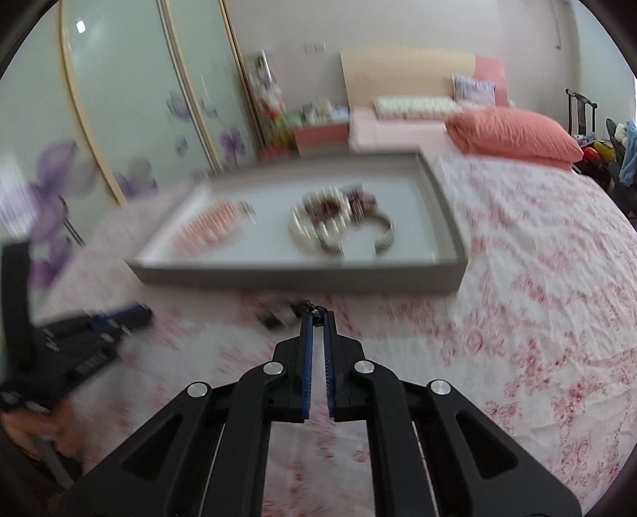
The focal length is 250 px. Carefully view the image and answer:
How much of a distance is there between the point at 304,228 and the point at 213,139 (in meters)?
1.605

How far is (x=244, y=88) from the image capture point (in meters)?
1.747

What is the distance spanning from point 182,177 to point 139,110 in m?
0.504

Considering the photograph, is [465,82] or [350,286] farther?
[465,82]

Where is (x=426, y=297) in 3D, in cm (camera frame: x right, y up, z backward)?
(7.8, -2.8, -16.2)

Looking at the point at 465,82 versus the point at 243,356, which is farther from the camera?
the point at 465,82

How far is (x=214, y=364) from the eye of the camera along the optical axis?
0.503ft

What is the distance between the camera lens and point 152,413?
125 millimetres

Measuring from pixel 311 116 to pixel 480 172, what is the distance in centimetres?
182.2

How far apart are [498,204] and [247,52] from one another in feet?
7.711

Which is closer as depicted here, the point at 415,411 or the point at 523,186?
the point at 415,411

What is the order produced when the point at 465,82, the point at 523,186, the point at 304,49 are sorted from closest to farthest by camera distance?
the point at 523,186 < the point at 465,82 < the point at 304,49

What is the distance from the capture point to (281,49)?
5.018 feet

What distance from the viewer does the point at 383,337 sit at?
148 mm

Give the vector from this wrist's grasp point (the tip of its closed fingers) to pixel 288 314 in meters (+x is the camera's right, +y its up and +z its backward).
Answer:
(-0.023, -0.004, -0.045)

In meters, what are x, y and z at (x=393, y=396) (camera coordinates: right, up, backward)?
(0.022, -0.041, -0.062)

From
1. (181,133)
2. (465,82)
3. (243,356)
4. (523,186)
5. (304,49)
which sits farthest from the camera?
(304,49)

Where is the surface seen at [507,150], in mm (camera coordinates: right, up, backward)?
(821, 466, -754)

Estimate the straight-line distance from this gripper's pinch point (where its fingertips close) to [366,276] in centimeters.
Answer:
4.7

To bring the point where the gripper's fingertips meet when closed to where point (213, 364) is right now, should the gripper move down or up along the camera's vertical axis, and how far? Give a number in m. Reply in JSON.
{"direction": "down", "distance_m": 0.040}

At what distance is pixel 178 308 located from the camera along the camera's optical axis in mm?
199

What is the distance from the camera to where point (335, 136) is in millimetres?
1744

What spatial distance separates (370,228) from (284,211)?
4.11 inches

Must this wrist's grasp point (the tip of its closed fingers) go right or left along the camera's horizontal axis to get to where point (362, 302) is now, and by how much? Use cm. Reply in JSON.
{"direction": "right", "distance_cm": 3.0}

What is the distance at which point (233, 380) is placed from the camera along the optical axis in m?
0.143

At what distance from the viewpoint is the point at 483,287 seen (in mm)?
154

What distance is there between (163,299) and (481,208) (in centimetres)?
34.7
